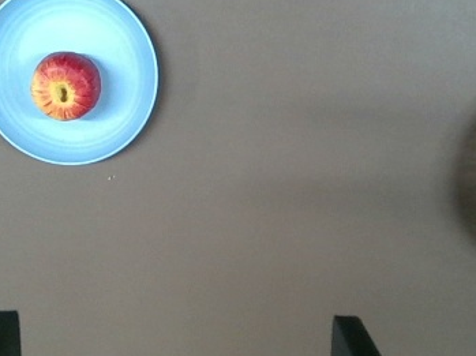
Q: Would a sleeve tailored to the blue plate @ (56, 17) be too loose on the apple?
A: Yes.
Q: Which one would be too big for the other's tight-fitting case, the apple or the blue plate @ (56, 17)?
A: The blue plate.
Q: If the apple gets towed away from the middle of the image, which side goes last, left or right?
A: Right.
